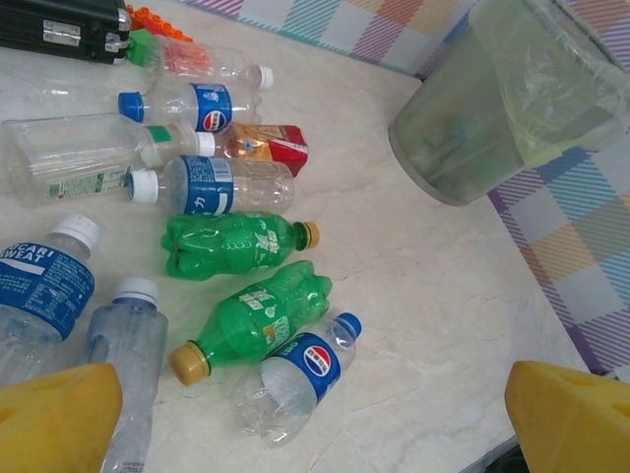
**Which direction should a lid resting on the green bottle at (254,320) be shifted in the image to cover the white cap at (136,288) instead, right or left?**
left

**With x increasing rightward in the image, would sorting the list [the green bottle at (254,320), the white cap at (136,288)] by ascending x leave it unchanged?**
no

